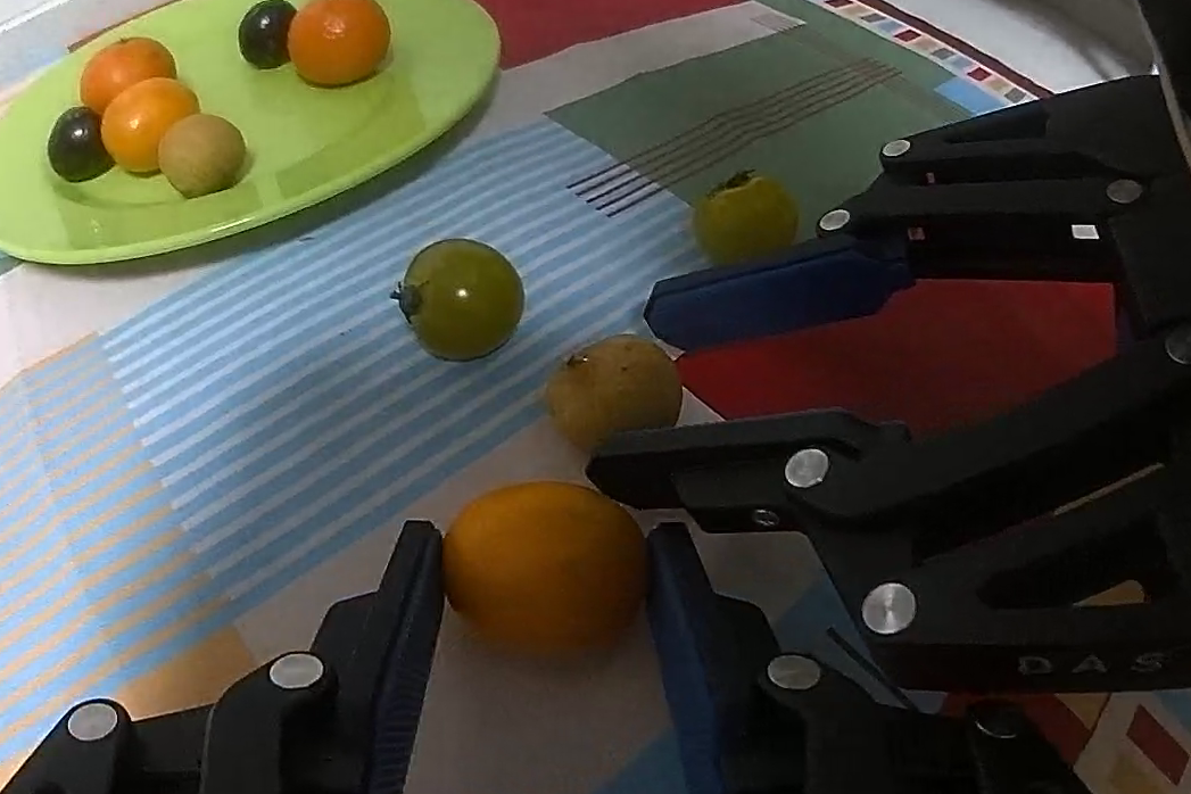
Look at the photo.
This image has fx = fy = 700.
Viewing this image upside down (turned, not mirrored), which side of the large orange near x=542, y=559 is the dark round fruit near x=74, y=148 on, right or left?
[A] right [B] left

A

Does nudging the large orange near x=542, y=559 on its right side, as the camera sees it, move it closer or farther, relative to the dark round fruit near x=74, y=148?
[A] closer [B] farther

A

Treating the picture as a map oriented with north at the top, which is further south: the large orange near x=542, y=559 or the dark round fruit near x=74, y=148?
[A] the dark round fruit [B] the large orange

B

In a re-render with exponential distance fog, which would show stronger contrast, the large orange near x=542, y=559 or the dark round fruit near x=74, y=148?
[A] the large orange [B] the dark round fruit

A

